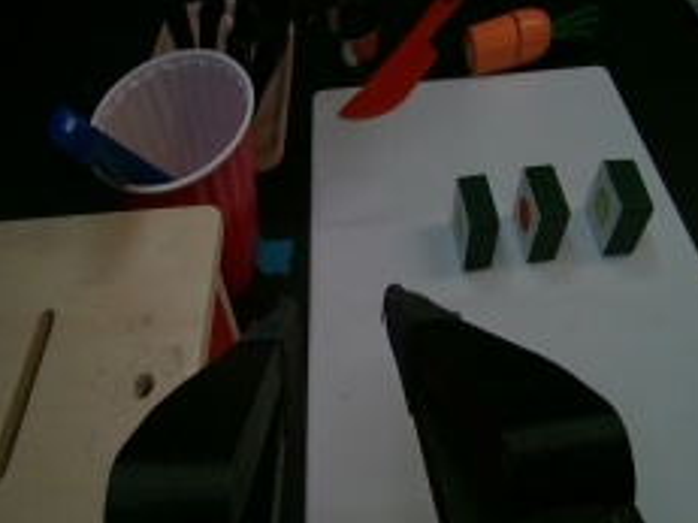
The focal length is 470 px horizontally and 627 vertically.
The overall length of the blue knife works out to 6 centimetres.
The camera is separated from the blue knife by 20 centimetres.
